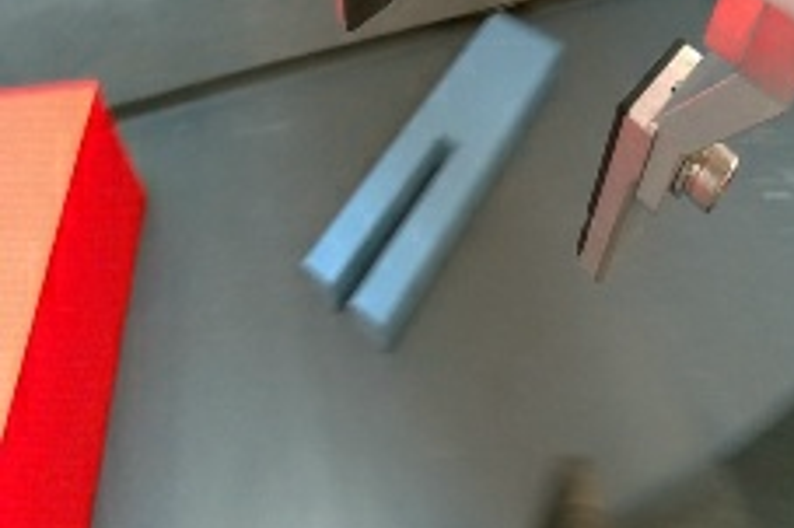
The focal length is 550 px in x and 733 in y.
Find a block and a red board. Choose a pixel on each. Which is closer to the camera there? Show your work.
Block: at (379, 257), depth ≈ 23.4 cm
Red board: at (71, 204), depth ≈ 18.7 cm
Comparison: 18.7 < 23.4
Answer: red board
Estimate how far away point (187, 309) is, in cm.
22.2
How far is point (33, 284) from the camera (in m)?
0.167
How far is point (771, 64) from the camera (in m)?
0.085
